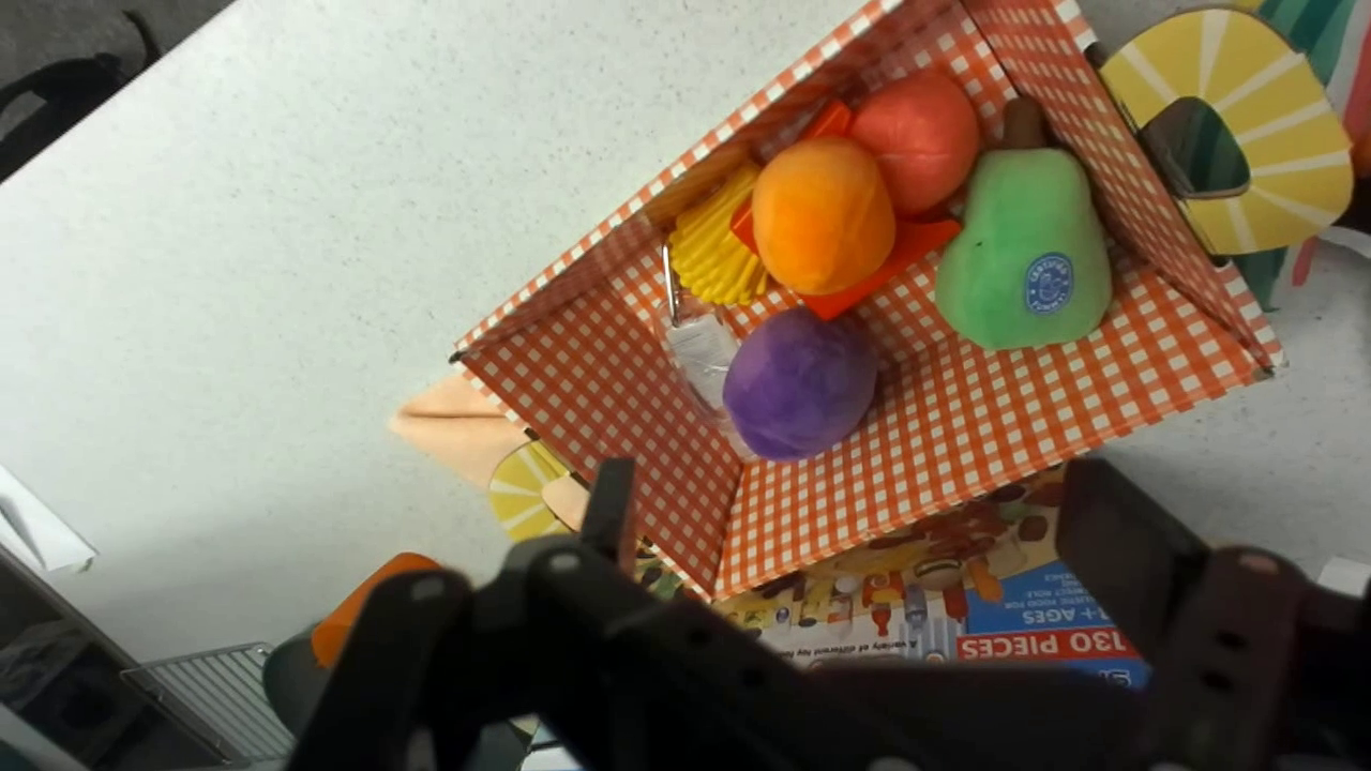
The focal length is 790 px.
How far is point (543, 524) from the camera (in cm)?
37.2
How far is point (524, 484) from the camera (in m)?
0.368
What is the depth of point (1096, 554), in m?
0.143
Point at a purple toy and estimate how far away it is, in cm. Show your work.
Pixel: (801, 373)
Endpoints: (739, 432), (860, 333)
Size in pixels = √((860 - 739)² + (432 - 333)²) = 156 px
Actual size ≈ 7.3 cm
Depth = focal length × actual size / size in pixels = 790 × 7.3 / 156 = 37.0 cm
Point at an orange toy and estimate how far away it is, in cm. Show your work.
Pixel: (820, 199)
Endpoints: (803, 142), (840, 290)
Size in pixels = √((840 - 803)² + (290 - 142)²) = 153 px
Actual size ≈ 5.7 cm
Depth = focal length × actual size / size in pixels = 790 × 5.7 / 153 = 29.4 cm
